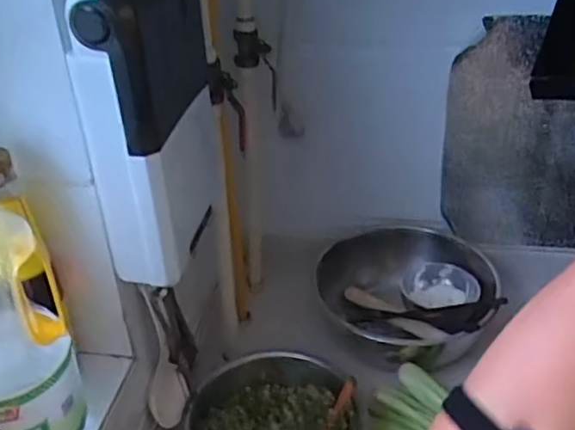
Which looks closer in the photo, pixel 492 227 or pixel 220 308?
pixel 220 308

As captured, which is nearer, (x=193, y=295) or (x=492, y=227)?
(x=193, y=295)

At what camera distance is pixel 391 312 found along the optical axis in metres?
0.986

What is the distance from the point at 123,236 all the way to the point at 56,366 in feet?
0.456

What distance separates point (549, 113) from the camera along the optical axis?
975 mm

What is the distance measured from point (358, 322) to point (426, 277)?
5.51 inches

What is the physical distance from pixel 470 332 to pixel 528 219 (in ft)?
0.983

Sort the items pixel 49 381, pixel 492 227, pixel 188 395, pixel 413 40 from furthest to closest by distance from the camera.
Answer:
pixel 492 227 > pixel 413 40 > pixel 188 395 > pixel 49 381

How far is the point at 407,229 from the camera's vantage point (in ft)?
3.564

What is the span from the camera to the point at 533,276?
110.3 cm

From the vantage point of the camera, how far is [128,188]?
59.6 cm

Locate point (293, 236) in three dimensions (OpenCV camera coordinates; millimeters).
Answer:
(10, 39, 1138)

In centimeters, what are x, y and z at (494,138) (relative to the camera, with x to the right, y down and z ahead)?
(32.4, -11.9, 100.1)

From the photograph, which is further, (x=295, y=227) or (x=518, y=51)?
(x=295, y=227)

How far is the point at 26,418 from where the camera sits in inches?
21.23

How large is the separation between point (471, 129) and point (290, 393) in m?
0.481

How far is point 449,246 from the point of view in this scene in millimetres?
1071

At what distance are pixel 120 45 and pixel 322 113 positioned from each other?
0.749 m

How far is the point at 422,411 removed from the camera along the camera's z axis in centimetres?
82.6

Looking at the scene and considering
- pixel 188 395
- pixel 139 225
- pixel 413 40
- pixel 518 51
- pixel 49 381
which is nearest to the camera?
pixel 49 381

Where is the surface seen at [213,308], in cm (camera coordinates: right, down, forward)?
(-10.7, 13.6, 94.2)

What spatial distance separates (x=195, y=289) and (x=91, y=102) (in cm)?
42.3

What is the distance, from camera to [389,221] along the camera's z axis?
1.095 m
